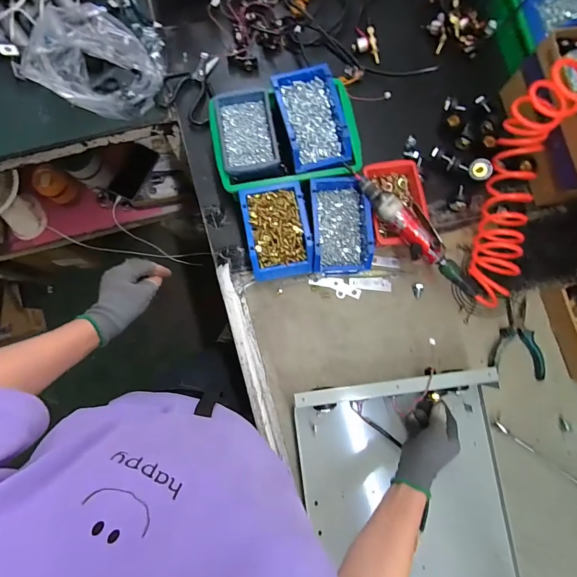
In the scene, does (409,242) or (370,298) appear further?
(370,298)

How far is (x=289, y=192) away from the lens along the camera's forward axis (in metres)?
0.587

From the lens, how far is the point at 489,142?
658mm

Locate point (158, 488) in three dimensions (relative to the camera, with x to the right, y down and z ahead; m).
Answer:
(-0.090, 0.138, 0.239)

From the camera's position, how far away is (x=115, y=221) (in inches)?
39.04

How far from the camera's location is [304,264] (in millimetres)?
598

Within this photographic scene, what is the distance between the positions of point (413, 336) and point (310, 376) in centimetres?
20.0

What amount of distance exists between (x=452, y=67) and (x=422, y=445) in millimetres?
710

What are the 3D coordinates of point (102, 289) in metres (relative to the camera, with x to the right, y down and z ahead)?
(-0.262, 0.002, 0.488)

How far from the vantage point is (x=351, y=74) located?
0.683 m

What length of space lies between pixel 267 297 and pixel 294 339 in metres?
0.089

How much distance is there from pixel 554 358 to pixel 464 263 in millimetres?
229

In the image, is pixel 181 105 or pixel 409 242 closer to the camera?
pixel 409 242

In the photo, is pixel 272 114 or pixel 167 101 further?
pixel 167 101

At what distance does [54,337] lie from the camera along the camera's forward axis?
1.356ft

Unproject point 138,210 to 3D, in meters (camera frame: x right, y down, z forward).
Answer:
(-0.439, -0.229, 1.012)

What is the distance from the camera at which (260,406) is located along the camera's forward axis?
0.604 m

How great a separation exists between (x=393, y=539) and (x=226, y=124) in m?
0.665

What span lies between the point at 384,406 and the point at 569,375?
0.328 metres

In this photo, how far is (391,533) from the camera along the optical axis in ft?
1.416

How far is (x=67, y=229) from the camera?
1.012 m
